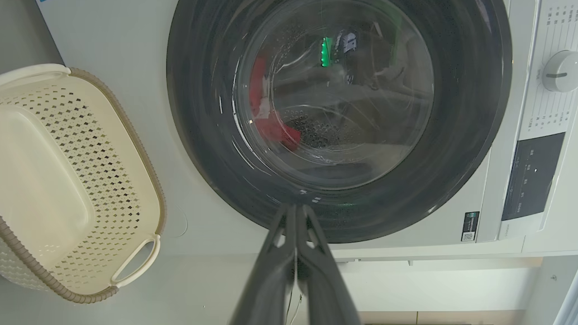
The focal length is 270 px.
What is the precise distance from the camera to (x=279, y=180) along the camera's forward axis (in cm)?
48.8

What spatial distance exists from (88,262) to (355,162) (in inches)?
18.41

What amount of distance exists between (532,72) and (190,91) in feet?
1.467

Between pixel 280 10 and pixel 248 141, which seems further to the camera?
pixel 248 141

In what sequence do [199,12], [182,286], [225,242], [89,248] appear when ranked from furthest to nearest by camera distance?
[182,286] > [225,242] > [89,248] > [199,12]

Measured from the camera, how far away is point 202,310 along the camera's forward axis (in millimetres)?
865

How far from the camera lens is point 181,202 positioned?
1.719 feet

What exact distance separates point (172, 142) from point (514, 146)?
522mm

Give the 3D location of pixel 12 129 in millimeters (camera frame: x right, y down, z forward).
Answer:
(-409, -49, 403)

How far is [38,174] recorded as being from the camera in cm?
44.3

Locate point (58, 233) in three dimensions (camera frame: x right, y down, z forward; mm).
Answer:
(-396, 121, 461)

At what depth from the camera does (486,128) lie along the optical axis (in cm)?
34.0

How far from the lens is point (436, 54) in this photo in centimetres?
35.6

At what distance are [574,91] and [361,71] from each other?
0.914 feet

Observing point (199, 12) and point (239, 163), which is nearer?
point (199, 12)

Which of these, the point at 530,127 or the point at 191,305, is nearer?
the point at 530,127

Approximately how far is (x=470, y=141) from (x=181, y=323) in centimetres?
83.4

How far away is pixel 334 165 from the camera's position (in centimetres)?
48.4

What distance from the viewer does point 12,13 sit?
1.357 feet

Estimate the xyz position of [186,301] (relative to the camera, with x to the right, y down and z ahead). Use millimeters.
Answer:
(-308, 418, 791)

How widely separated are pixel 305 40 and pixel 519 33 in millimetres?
270

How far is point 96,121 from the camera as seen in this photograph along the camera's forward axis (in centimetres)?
41.5

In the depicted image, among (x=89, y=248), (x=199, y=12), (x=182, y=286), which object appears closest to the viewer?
(x=199, y=12)
